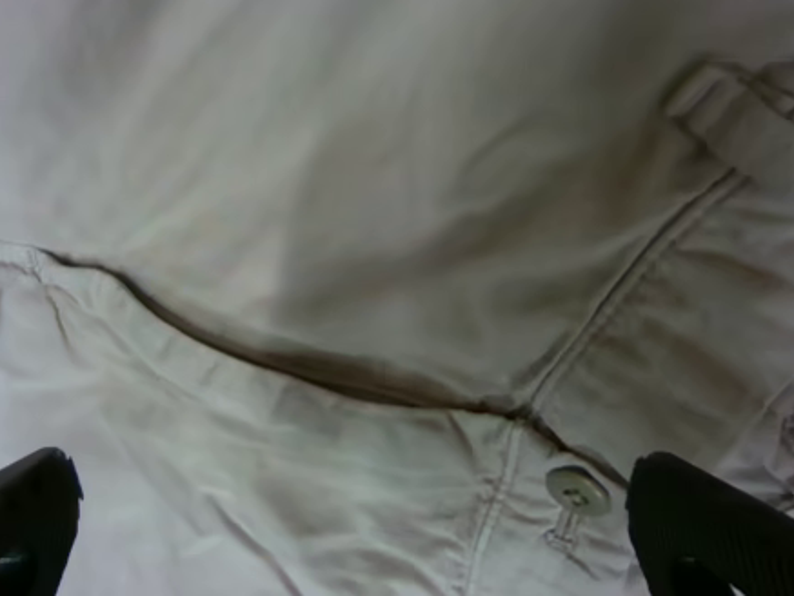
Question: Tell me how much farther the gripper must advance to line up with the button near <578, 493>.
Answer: ~5.3 centimeters

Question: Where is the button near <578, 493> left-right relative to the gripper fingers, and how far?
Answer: Right 6.4 centimeters

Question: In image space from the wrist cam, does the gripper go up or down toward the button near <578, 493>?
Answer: Down

